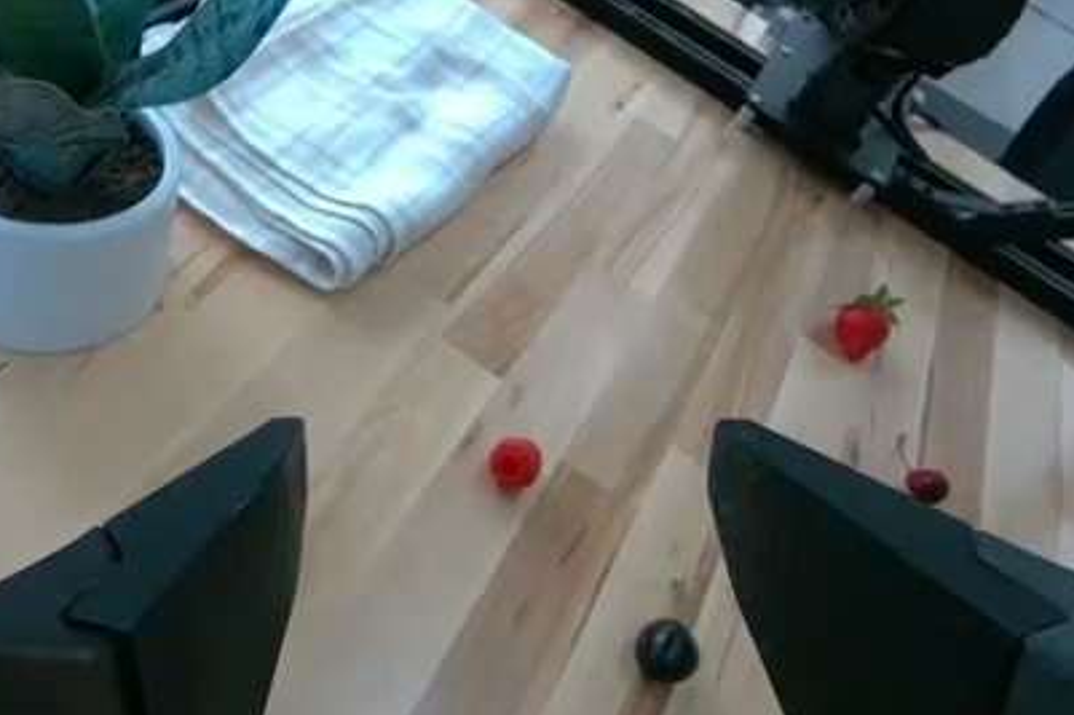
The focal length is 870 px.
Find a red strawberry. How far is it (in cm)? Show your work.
Pixel: (866, 320)
Edges: (838, 348), (890, 297)
Size in the image = sqrt((890 - 838)**2 + (348 - 297)**2) = 73 px
Physical size ~ 4.5 cm
Depth = focal length * physical size / size in the image = 870 * 4.5 / 73 = 53.6 cm
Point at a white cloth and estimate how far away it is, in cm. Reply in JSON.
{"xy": [397, 92], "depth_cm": 51.3}
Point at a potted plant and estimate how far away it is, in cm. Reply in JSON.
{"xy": [4, 20], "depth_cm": 22.8}
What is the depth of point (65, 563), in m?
0.067
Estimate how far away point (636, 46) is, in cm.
70.2
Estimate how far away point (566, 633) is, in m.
0.361
